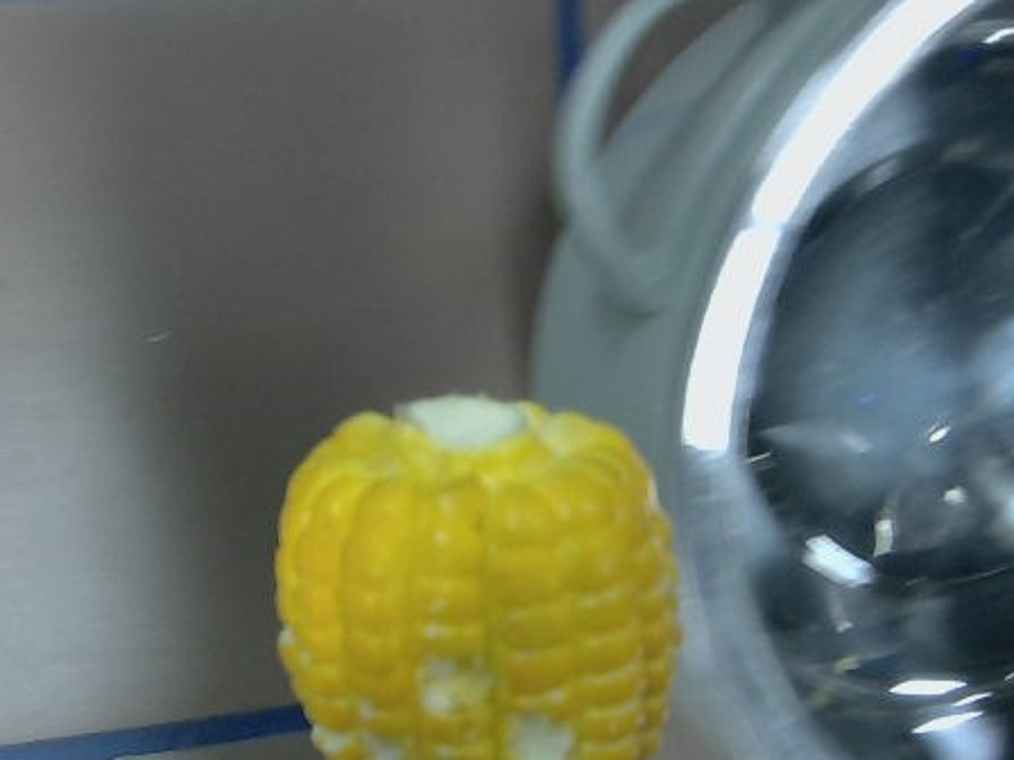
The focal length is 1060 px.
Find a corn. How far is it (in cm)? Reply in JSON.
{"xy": [480, 627], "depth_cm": 12.1}
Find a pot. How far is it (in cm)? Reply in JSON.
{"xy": [888, 424], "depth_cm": 33.1}
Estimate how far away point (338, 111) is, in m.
0.321
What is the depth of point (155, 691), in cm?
34.7
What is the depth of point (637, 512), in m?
0.129
